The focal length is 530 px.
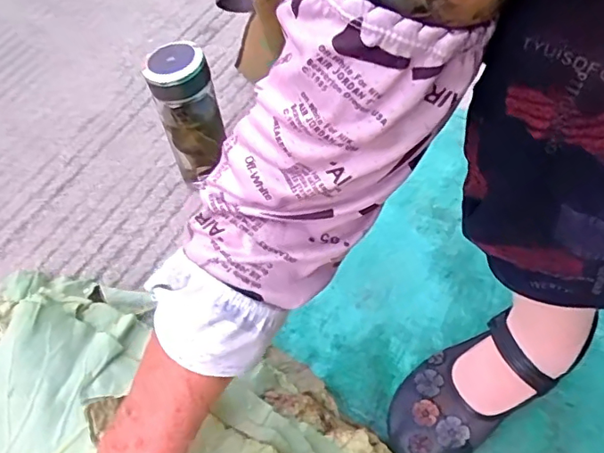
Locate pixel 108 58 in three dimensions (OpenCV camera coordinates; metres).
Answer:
(-0.324, -0.281, 0.893)

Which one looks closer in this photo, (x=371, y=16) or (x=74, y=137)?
(x=371, y=16)

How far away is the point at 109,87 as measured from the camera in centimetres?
85.3

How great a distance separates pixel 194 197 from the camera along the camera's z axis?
0.70 metres

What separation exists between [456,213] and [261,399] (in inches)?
12.73

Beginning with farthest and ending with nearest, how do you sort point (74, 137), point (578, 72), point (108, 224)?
point (74, 137) > point (108, 224) > point (578, 72)

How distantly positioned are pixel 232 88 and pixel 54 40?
36.2cm

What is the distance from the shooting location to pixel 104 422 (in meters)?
0.40

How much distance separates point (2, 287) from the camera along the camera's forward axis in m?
0.62

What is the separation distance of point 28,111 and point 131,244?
1.125 ft

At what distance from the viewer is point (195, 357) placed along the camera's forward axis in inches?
12.55

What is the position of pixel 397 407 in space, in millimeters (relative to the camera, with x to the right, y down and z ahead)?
(92, 173, 511)

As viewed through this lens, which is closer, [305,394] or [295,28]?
[295,28]

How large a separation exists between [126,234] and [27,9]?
0.62 metres

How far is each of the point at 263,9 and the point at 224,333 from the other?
362 millimetres

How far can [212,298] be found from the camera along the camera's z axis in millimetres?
314

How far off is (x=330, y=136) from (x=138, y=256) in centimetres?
45.4

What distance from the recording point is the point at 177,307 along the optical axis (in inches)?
12.55

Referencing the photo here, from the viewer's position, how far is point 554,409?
20.22 inches

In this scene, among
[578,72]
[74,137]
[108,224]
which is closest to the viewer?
[578,72]

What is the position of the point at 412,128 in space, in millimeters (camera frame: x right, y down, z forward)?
(54, -48, 261)

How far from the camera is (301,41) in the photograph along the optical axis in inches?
9.43

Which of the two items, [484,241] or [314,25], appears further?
[484,241]
